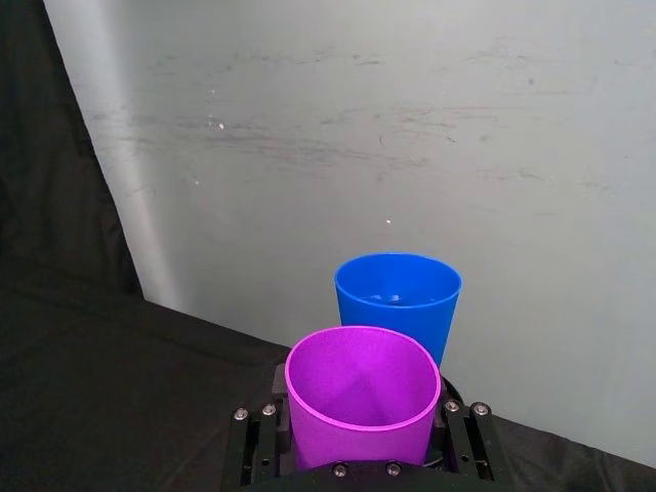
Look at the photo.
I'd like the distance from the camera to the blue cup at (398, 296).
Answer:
About 23.2 cm.
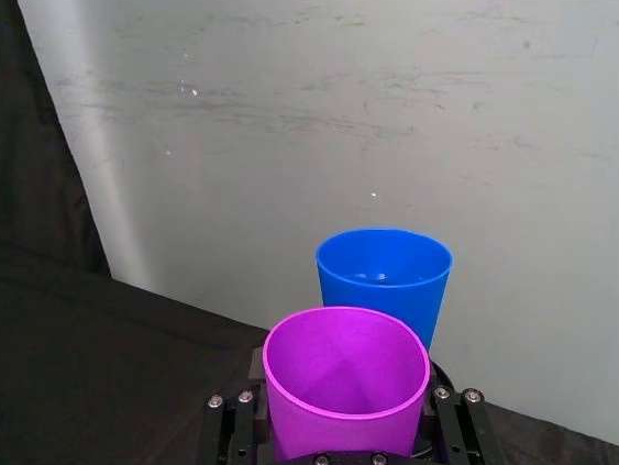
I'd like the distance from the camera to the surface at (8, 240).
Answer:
About 78.0 cm.
